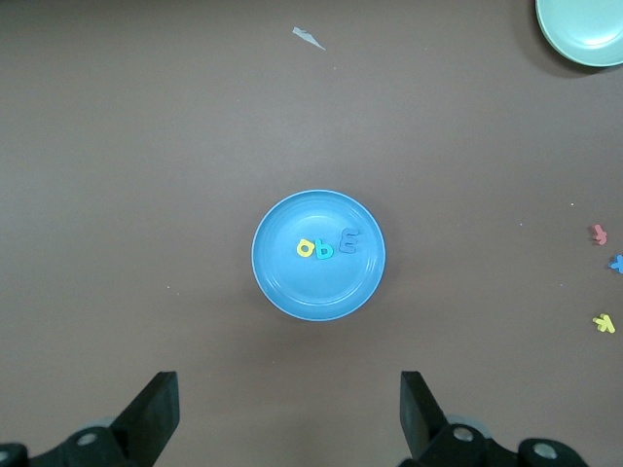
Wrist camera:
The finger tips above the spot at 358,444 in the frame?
Yes
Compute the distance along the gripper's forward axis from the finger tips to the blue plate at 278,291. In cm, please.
40.3 centimetres
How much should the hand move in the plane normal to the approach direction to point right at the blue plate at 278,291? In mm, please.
Left: 44 millimetres, down: 54 millimetres
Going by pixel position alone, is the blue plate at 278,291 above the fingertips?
Yes
